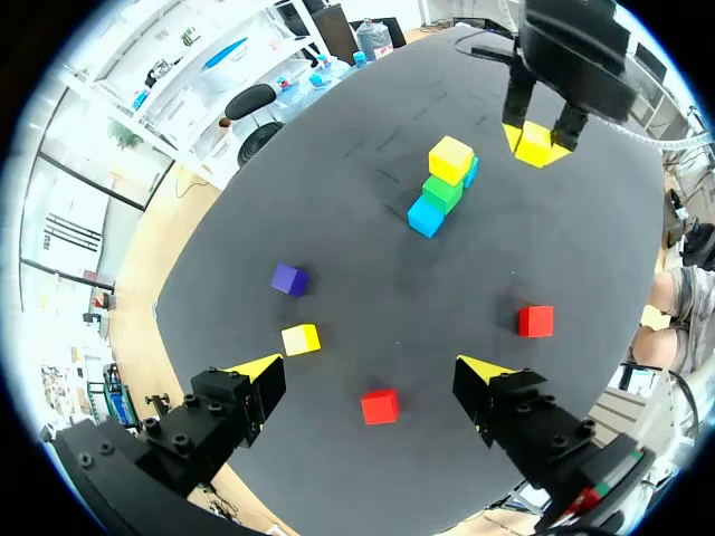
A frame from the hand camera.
- gripper opening for the purple cube: 4.3 centimeters
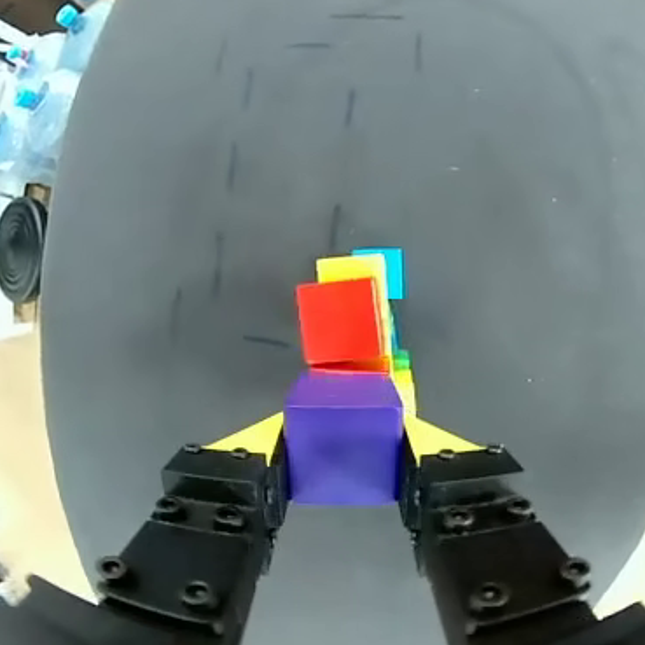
- gripper opening for the red cube at <343, 324>: 3.0 centimeters
